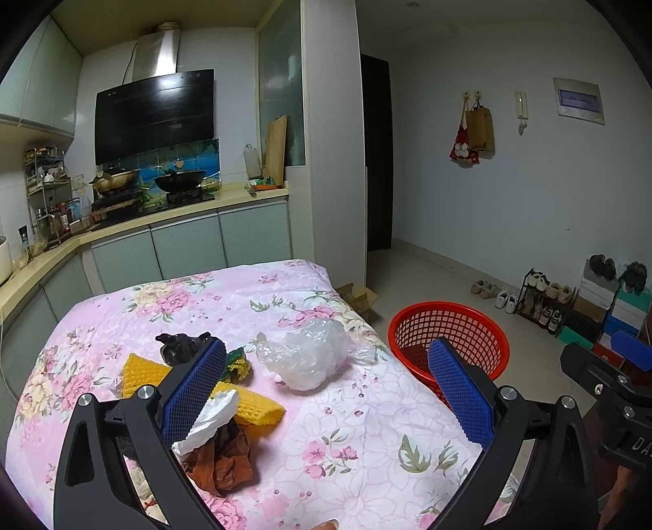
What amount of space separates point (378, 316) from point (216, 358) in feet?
4.96

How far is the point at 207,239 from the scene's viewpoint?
1.18 m

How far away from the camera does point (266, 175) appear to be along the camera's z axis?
56.97 inches

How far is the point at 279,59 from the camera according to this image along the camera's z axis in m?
1.05

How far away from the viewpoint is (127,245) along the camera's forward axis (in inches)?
37.50

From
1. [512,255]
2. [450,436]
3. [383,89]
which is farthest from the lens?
[383,89]

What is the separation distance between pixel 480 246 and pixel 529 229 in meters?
0.50

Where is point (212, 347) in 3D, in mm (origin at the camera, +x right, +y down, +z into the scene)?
(-47, 32, 94)

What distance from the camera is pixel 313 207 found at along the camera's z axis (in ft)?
3.69

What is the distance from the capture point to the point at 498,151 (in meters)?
1.39

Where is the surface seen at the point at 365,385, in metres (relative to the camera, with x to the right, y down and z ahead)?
(0.046, 0.132, 0.264)

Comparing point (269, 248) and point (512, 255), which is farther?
point (512, 255)

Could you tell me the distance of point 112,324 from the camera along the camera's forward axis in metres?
0.35

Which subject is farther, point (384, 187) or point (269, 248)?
point (384, 187)

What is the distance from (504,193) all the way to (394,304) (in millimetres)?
1206

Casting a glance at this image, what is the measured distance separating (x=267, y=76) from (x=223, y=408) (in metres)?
1.77

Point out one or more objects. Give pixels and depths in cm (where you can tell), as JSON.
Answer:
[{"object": "pink floral cloth", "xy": [367, 428], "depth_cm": 20.8}, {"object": "crumpled brown wrapper", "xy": [223, 461], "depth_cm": 14.7}, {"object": "white tissue", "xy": [215, 416], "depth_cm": 15.1}, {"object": "black crumpled scrap", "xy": [179, 347], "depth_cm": 27.4}, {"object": "crumpled clear plastic bag", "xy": [309, 359]}]

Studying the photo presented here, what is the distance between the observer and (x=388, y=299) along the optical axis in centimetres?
171.2
